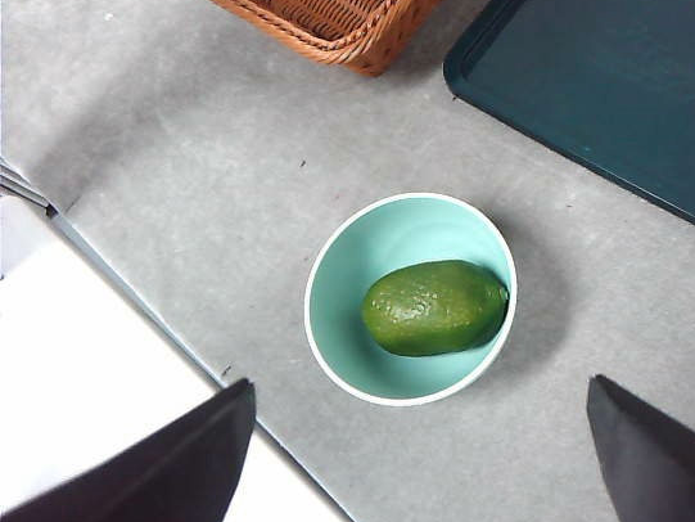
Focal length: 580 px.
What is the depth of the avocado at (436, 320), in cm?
32.8
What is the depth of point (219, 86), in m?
0.486
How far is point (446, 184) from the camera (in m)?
0.392
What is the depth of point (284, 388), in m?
0.374
